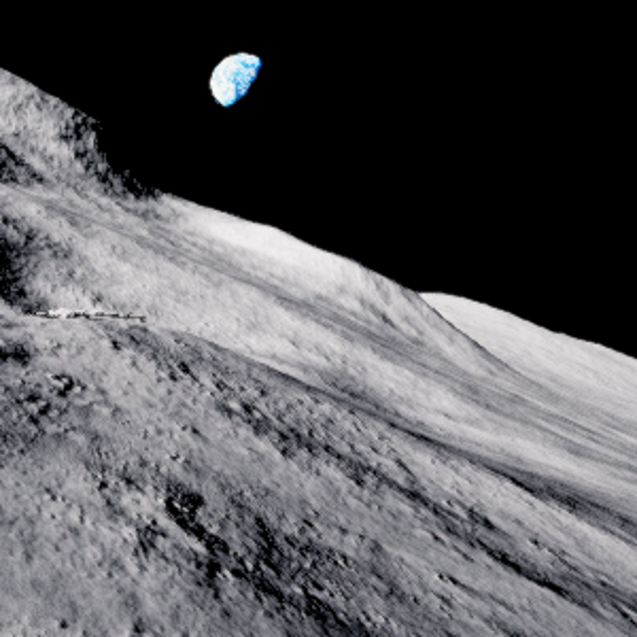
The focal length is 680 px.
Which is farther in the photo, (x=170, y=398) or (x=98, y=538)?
(x=170, y=398)

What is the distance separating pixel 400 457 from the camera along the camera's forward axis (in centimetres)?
4113

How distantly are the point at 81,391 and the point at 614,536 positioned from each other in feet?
110

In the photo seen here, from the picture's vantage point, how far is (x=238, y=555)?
742 inches

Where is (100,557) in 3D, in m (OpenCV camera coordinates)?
(-4.89, 5.42, 15.97)

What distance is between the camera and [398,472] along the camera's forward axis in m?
37.2

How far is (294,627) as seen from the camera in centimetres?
1582

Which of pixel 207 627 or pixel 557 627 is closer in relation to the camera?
pixel 207 627

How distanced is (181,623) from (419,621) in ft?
24.3

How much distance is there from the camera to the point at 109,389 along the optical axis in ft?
103

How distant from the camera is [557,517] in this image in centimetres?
4186

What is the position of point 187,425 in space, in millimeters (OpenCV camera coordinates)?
(-5662, 4736, 30519)

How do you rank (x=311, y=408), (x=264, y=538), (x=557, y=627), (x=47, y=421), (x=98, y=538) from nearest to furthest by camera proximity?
(x=98, y=538)
(x=264, y=538)
(x=557, y=627)
(x=47, y=421)
(x=311, y=408)

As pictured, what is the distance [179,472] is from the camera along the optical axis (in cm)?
2430

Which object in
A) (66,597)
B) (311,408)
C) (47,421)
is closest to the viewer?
(66,597)

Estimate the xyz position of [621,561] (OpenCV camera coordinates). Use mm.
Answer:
(16436, 13158, 36795)

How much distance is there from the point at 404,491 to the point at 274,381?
1870 centimetres

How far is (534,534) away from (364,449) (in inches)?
400

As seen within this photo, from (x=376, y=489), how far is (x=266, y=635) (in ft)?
58.2

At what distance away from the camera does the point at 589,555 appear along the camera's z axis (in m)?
35.4

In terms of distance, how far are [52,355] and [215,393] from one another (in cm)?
920

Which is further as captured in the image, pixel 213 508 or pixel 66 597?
pixel 213 508

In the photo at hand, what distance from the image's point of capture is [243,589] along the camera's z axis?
16.8 meters
